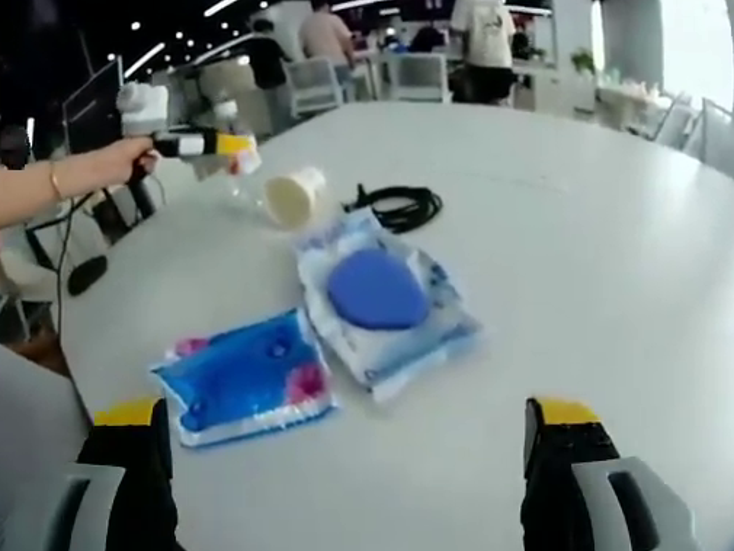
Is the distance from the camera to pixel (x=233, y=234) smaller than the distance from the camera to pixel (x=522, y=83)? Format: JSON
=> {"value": true}
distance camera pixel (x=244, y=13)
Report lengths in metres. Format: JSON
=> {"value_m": 3.24}
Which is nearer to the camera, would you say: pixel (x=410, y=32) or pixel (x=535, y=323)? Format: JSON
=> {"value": "pixel (x=535, y=323)"}
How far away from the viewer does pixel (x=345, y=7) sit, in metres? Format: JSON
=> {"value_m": 2.43}
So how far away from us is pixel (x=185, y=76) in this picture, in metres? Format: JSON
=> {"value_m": 3.60}
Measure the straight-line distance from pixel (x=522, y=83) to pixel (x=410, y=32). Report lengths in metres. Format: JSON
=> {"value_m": 1.21}
